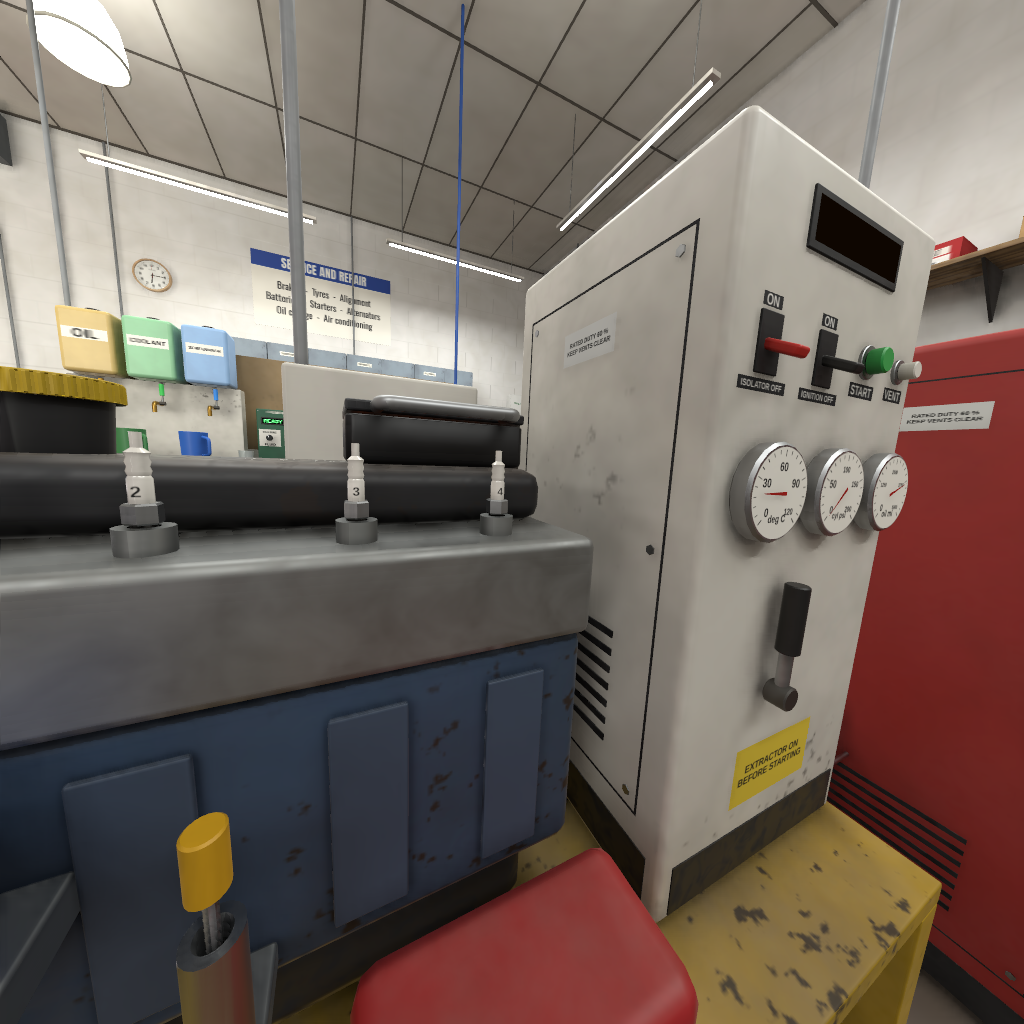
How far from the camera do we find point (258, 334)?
4.211 metres

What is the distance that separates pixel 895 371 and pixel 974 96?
301.1 centimetres

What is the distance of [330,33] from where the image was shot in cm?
248.6

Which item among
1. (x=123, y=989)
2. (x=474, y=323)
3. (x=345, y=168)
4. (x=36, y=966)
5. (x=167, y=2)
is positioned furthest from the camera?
(x=474, y=323)

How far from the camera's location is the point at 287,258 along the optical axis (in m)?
4.217

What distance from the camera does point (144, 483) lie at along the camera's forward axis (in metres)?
0.235

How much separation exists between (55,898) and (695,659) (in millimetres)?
483

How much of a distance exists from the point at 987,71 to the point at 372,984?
384.0 cm

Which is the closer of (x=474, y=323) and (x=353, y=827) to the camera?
(x=353, y=827)

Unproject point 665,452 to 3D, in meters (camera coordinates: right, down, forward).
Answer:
(0.160, -0.062, 0.378)

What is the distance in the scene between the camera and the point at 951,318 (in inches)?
75.56

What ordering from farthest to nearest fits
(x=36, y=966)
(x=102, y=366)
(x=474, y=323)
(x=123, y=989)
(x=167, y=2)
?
(x=474, y=323) > (x=167, y=2) > (x=102, y=366) > (x=123, y=989) > (x=36, y=966)

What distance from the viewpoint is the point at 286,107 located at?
0.582 m

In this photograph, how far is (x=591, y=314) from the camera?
1.575 ft

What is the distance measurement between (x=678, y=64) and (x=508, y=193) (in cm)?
182.7

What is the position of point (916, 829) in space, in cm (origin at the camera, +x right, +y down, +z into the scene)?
(78.7, 61.7, 70.6)

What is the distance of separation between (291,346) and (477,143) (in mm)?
2752

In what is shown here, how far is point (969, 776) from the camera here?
25.39 inches

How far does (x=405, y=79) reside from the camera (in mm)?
2771

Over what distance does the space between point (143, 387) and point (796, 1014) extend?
3000 mm

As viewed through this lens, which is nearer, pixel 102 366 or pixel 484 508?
pixel 484 508

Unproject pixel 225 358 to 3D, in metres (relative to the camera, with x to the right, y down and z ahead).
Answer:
(-1.583, -0.848, 2.007)

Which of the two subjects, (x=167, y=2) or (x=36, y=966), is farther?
(x=167, y=2)
